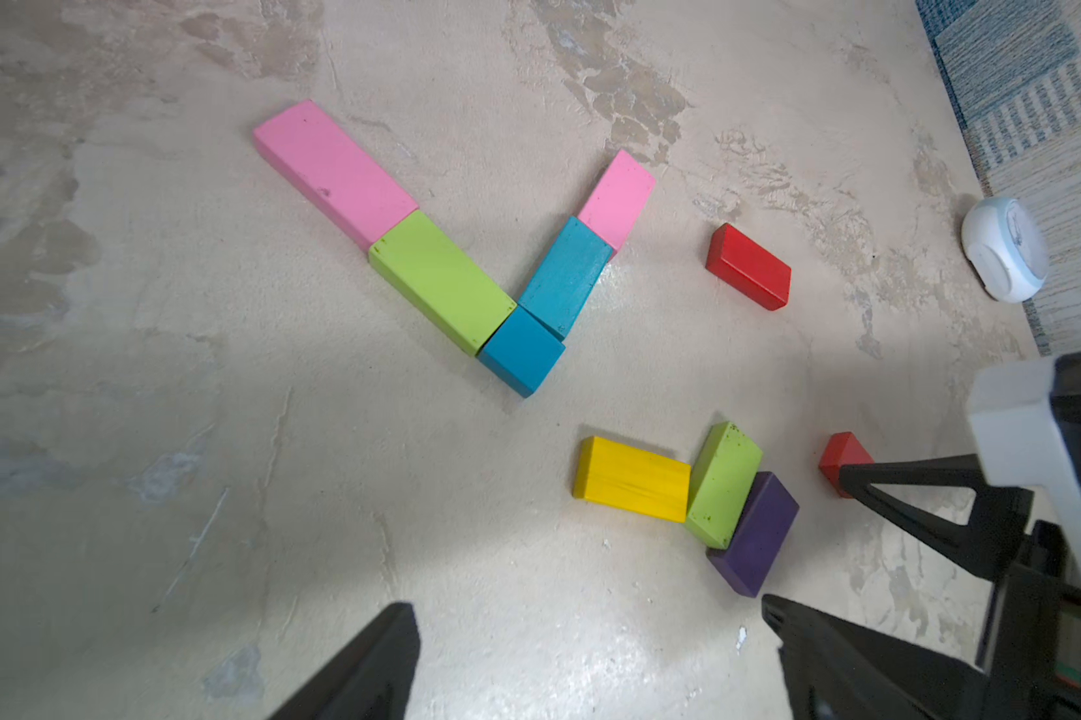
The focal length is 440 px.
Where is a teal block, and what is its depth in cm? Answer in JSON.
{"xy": [575, 262], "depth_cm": 23.0}
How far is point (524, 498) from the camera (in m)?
0.204
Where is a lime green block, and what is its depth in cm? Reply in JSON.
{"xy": [418, 259], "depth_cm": 19.2}
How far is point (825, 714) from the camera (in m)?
0.082
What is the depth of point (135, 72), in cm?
17.3
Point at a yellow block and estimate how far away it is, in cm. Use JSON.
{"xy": [631, 479], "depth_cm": 21.6}
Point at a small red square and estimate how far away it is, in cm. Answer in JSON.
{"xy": [844, 452], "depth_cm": 29.1}
